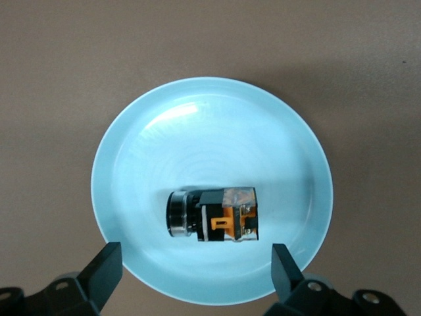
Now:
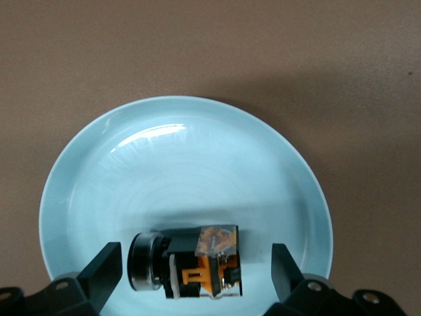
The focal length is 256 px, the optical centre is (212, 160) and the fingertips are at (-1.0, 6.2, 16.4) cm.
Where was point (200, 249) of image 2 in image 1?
[226, 202]
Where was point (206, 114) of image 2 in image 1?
[232, 93]
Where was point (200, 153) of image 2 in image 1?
[225, 126]
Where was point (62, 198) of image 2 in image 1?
[108, 162]
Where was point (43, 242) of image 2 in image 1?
[94, 199]
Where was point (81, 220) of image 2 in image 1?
[123, 181]
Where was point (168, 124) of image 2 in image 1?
[198, 101]
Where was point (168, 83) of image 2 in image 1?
[200, 66]
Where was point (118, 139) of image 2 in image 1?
[156, 113]
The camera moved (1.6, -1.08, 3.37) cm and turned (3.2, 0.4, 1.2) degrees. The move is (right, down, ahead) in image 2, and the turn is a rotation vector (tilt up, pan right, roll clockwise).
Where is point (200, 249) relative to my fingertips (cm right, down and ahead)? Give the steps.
Same point in image 1: (226, 202)
Lens distortion: small
With the camera's turn undone = (226, 202) rotated by (-3.2, -0.4, -1.2) degrees = (225, 217)
Shift in y = 217 - 249 = -32 px
Pixels from centre = 217 - 160 = 57 px
Depth = (focal length × move down - pixels from centre × move ahead) / shift = (256 × (-1.08) - 57 × 3.37) / (-32) = (-276.48 - 192.09) / (-32) = -468.57 / (-32) = 14.6 cm
Right of the camera = (x - centre x) × depth / focal length = (200 - 212) × 14.6 / 256 = -0.7 cm
Down from the camera = (y - centre y) × depth / focal length = (249 - 160) × 14.6 / 256 = 5.1 cm
From the fingertips = (right, down, depth) - fingertips = (-0.7, 5.1, 14.6) - (-1.0, 6.2, 16.4) = (0.3, -1.1, -1.8) cm
Between the fingers? maybe
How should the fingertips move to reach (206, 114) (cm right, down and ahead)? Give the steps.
Same point in image 1: (232, 93)
Lens distortion: small
With the camera's turn undone = (232, 93) rotated by (-3.2, -0.4, -1.2) degrees = (229, 108)
Shift in x = 229 - 206 = 23 px
Pixels from centre = 229 - 212 = 17 px
Depth = (focal length × move right - pixels from centre × move ahead) / shift = (256 × 1.6 - 17 × 3.37) / 23 = (409.6 - 57.29) / 23 = 352.31 / 23 = 15.3 cm
Right of the camera = (x - centre x) × depth / focal length = (206 - 212) × 15.3 / 256 = -0.4 cm
Down from the camera = (y - centre y) × depth / focal length = (114 - 160) × 15.3 / 256 = -2.7 cm
From the fingertips = (right, down, depth) - fingertips = (-0.4, -2.7, 15.3) - (-1.0, 6.2, 16.4) = (0.6, -8.9, -1.1) cm
Between the fingers? no
